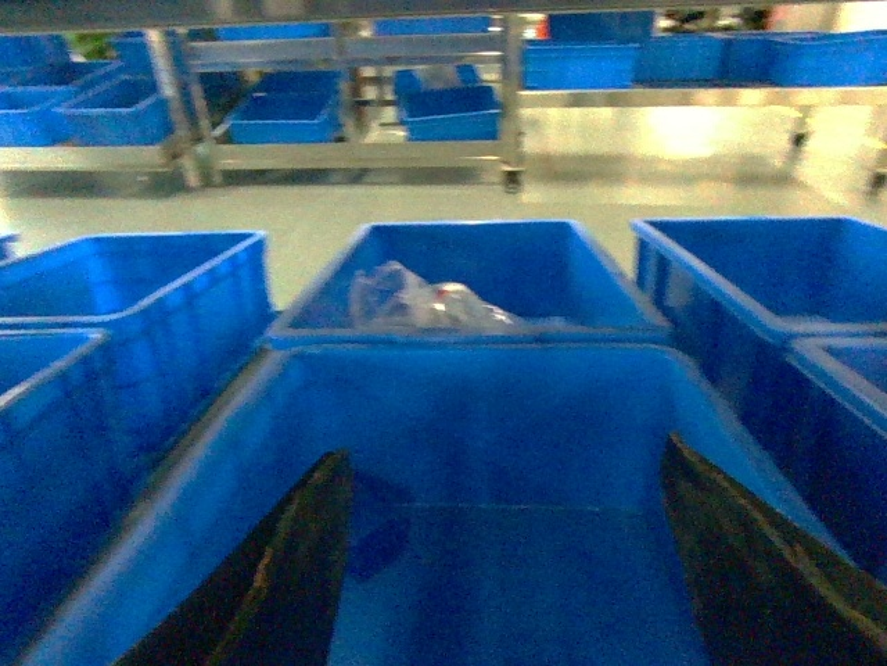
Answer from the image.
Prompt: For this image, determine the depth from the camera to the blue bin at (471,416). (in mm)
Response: 471 mm

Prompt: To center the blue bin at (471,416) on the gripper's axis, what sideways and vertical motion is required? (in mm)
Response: right by 5 mm and down by 222 mm

